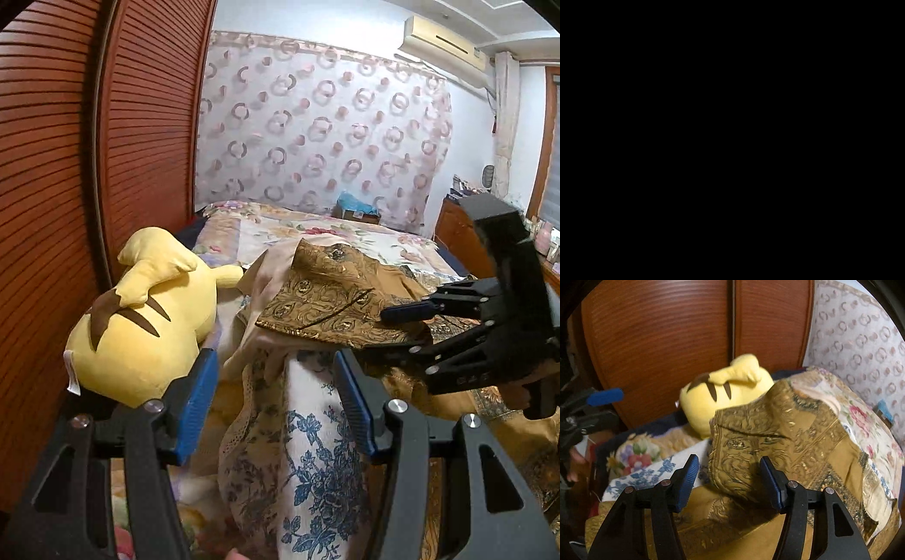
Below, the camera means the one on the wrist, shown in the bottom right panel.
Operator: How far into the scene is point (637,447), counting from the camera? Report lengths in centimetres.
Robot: 46.8 centimetres
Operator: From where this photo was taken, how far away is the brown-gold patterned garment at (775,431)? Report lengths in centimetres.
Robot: 14.2 centimetres
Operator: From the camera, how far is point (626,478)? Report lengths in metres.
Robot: 0.145 metres
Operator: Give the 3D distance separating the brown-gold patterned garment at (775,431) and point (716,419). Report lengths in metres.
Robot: 0.085 metres
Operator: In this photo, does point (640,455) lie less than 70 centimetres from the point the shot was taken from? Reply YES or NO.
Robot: YES
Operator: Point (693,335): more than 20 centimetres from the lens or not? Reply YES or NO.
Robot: YES
